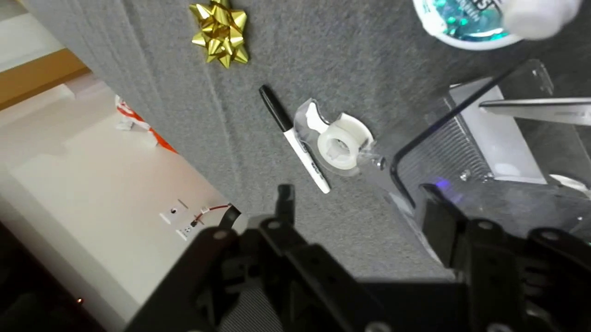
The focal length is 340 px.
white marker pixel = <305, 156>
estimated depth of point <539, 191> = 23.2 cm
measured depth of the tape roll = 31.5 cm
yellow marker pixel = yellow marker not found
gold bow visible = yes
point <71, 134> depth value = 166.5 cm
